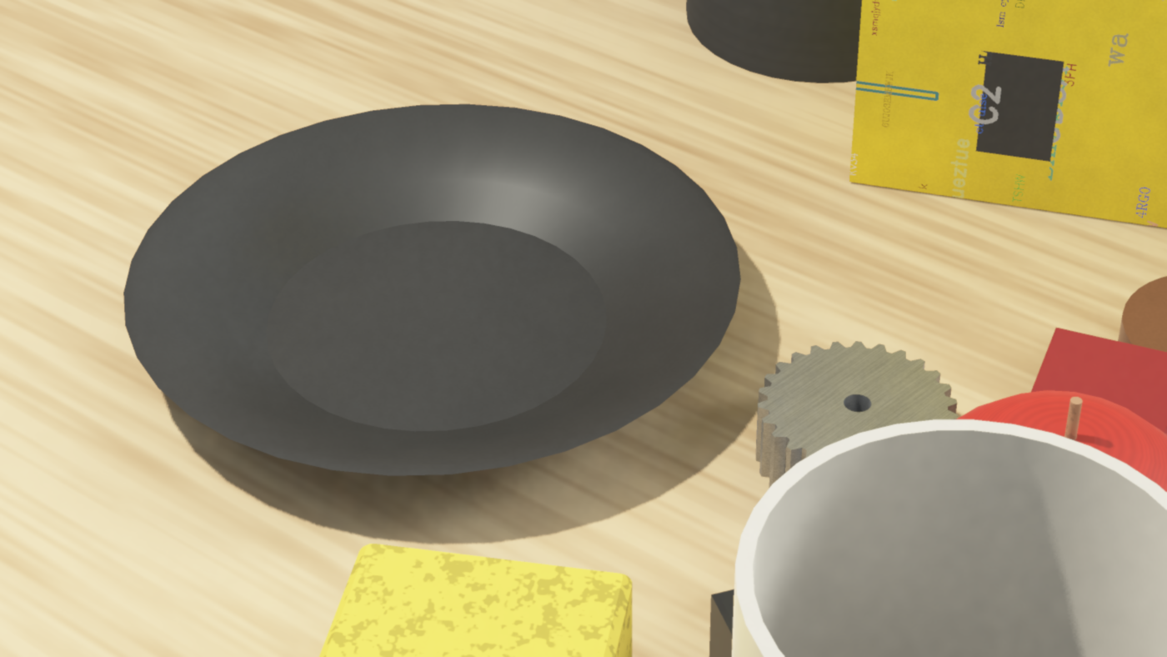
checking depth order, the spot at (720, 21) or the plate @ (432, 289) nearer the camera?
The plate @ (432, 289) sits closer.
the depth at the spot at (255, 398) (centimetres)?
Approximately 57.4 cm.
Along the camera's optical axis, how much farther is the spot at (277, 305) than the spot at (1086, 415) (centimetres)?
Estimated 13.4 cm.
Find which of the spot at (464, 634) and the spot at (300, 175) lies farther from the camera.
It's the spot at (300, 175).
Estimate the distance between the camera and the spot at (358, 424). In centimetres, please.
57.4 cm or so.
